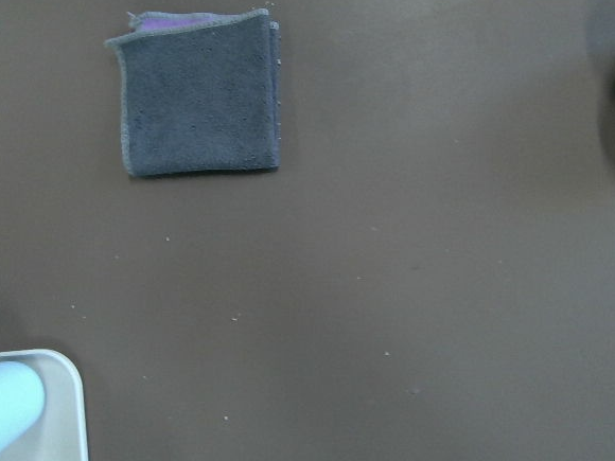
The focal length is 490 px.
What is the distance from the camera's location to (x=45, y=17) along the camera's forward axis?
0.415 metres

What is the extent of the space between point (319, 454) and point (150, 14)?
37.4 cm

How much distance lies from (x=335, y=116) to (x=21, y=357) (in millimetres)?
323

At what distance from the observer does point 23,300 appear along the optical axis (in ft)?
1.346

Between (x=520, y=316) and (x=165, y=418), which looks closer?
(x=520, y=316)

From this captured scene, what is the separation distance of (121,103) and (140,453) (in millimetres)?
281

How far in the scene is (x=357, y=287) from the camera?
0.381m

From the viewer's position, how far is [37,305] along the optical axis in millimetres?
409

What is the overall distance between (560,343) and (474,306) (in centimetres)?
6.8

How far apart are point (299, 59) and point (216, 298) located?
7.95 inches

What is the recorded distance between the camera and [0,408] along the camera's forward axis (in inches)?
13.65

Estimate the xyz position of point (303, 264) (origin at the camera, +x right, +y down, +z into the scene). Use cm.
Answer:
(-0.3, 2.7, 38.6)

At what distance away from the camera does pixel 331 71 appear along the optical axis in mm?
388

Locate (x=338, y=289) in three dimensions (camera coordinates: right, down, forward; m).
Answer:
(0.024, 0.046, 0.382)

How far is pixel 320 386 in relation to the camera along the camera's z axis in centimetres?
38.2

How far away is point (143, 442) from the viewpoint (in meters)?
0.396

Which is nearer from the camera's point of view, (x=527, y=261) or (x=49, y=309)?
(x=527, y=261)

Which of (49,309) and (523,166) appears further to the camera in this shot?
(49,309)

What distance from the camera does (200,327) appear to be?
393 millimetres

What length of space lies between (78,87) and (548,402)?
0.447 meters

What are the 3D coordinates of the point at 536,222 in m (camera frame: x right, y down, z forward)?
(0.173, -0.006, 0.368)
